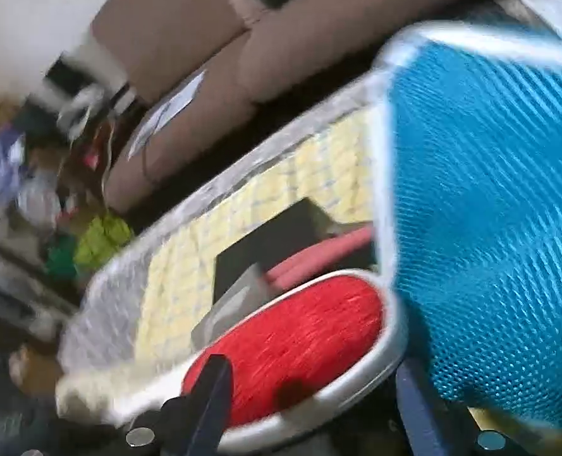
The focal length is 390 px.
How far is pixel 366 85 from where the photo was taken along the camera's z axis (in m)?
0.449

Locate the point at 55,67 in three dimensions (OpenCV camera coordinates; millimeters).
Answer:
(-1061, -770, 1499)

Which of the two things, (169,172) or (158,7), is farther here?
(158,7)

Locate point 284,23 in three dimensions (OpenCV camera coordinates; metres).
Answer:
(-0.001, -0.569, 0.979)

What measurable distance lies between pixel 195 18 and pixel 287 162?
3.947 ft

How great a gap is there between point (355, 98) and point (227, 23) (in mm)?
1122

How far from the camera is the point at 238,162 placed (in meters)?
0.545

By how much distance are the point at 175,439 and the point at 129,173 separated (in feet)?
3.928

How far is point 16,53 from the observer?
4.997 feet

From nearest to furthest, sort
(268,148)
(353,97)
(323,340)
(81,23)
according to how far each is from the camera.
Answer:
(323,340) → (353,97) → (268,148) → (81,23)

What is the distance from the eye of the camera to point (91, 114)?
1282 mm

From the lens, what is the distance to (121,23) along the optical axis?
4.598 feet

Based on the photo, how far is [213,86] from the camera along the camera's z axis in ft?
3.379

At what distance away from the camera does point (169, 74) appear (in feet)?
4.884

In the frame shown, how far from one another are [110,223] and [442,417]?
1.492 meters

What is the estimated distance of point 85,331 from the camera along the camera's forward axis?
1.962ft

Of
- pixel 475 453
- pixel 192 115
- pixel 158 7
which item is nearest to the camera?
pixel 475 453

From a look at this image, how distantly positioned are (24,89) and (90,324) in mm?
1743

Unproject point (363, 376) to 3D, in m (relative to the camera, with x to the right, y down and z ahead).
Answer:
(0.027, 0.049, 0.121)

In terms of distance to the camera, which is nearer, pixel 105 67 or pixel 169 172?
pixel 169 172

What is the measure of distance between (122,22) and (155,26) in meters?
0.177

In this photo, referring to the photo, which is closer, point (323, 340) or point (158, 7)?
point (323, 340)

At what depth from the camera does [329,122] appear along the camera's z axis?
441mm
